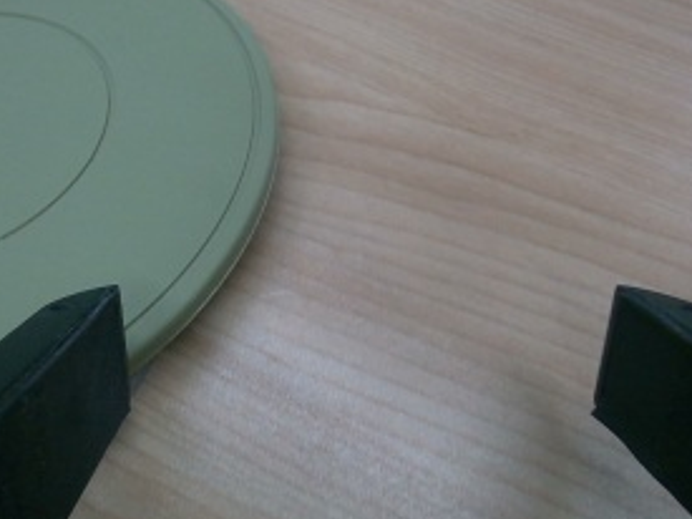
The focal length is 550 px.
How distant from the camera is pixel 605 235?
5.38 inches

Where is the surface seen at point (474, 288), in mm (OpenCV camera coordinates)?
(29, 7, 127)

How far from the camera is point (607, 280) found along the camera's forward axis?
0.427ft

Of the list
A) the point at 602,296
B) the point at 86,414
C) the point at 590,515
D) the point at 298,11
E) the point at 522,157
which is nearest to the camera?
the point at 86,414

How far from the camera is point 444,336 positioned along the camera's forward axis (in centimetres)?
12.1

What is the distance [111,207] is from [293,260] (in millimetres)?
42

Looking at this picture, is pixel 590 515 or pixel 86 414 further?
pixel 590 515

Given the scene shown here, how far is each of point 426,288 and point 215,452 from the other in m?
0.058

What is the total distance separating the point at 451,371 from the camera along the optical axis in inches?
4.60

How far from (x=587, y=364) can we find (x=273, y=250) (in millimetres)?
74

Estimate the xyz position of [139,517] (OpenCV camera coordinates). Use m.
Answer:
(-0.039, 0.048, 0.099)

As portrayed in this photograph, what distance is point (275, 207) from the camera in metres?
0.136

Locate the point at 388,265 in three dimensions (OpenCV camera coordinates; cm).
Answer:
(1.0, 0.2, 12.9)

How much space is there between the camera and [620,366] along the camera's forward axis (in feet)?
0.276

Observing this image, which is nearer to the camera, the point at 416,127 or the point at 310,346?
the point at 310,346

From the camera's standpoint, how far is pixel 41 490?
6.2 cm

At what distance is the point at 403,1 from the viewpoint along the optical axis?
18.1 centimetres

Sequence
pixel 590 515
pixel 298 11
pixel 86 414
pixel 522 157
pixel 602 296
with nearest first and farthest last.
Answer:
pixel 86 414 < pixel 590 515 < pixel 602 296 < pixel 522 157 < pixel 298 11

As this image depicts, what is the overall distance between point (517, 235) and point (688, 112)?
0.230 ft

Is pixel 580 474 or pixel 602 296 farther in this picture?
pixel 602 296

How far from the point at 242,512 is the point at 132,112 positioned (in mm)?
87

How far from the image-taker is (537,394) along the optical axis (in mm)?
115

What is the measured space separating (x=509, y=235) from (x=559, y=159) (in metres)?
0.030
